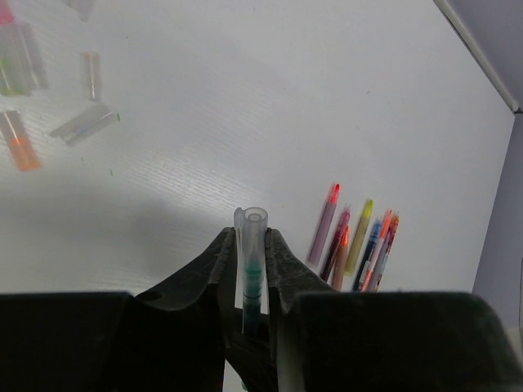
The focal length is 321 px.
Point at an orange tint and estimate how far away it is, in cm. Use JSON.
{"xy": [18, 141], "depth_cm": 21.4}
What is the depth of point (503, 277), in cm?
63.9
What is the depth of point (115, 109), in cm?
24.6
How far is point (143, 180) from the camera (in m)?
0.263
